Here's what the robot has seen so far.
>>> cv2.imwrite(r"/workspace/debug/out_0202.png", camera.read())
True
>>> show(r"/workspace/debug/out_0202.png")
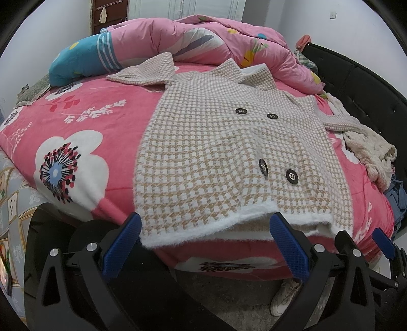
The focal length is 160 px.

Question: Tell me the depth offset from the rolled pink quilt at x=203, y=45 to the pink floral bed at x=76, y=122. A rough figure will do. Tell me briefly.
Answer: Roughly -30 centimetres.

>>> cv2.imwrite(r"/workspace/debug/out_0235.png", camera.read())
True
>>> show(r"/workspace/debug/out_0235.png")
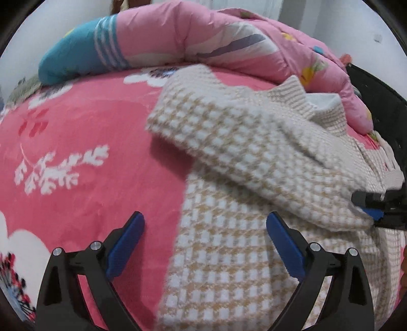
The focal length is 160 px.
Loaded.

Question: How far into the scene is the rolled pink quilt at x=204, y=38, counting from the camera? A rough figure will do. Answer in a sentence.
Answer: I'd say 37 centimetres.

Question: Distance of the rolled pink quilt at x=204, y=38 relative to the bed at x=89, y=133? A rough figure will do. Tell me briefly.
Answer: Around 45 centimetres, point to point.

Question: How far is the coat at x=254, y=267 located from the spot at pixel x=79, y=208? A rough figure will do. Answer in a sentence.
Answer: I'd say 15 centimetres.

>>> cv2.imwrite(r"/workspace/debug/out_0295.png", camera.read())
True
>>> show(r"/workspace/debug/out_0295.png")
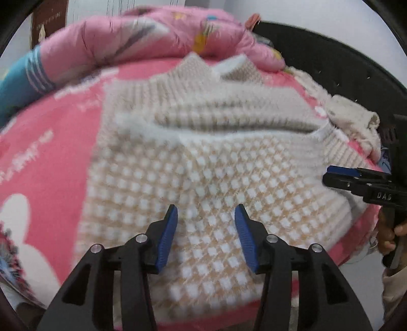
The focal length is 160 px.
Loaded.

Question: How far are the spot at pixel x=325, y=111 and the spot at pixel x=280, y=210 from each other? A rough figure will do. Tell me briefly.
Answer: 51 centimetres or so.

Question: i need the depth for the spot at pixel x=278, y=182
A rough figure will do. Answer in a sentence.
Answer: The depth is 14 centimetres.

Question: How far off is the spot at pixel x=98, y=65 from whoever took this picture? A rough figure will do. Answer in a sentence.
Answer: That's 43 centimetres.

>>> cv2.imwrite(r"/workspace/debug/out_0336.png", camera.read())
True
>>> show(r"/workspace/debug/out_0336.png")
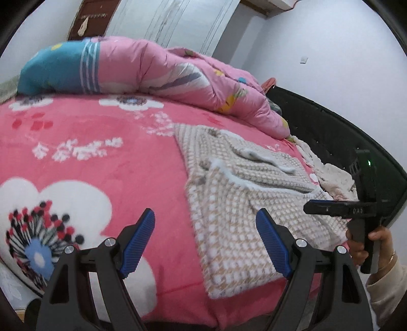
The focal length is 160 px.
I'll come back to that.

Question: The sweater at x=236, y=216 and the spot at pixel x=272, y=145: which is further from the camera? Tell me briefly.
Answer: The spot at pixel x=272, y=145, I'd say.

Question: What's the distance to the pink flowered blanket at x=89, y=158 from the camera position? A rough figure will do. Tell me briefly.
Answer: Roughly 20 centimetres.

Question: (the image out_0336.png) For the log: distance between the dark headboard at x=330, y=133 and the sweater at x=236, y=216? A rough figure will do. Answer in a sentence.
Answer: I'd say 101 centimetres.

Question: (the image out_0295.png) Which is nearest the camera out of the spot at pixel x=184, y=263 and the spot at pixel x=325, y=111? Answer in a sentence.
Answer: That would be the spot at pixel x=184, y=263.

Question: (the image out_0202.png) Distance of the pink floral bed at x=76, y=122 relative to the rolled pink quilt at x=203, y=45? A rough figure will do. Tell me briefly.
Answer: Close to 64 centimetres.

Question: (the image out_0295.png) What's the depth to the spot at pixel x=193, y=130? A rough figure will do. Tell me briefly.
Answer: Estimated at 18 centimetres.

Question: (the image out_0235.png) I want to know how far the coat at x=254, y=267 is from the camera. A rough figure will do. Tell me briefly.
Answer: Around 9 centimetres.

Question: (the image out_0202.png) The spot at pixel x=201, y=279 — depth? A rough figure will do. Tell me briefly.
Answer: Close to 52 centimetres.

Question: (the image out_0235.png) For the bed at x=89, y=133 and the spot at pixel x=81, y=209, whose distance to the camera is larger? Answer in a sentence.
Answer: That's the bed at x=89, y=133.

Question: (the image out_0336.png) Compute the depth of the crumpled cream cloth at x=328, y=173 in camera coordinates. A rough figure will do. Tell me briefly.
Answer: 62 centimetres from the camera.

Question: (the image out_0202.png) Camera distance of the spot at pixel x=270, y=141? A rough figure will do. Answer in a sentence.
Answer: I'd estimate 27 centimetres.

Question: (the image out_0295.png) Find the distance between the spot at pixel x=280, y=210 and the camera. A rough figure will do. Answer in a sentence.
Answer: I'd say 13 centimetres.

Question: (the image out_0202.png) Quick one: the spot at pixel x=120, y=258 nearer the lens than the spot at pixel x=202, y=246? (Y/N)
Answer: Y

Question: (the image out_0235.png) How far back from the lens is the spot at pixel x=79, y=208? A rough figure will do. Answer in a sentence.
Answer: It's about 10 centimetres away.

